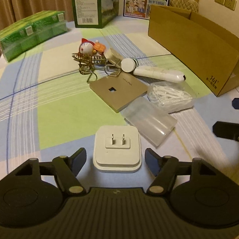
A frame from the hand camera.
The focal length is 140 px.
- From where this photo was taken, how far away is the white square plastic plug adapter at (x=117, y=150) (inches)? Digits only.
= 6.5
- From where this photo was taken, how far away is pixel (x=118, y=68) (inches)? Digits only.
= 11.8
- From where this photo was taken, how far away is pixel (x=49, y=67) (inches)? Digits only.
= 12.1
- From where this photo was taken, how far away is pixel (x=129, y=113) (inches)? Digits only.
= 8.7
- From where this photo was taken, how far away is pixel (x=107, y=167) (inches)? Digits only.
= 6.5
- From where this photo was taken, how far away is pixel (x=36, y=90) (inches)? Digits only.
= 10.3
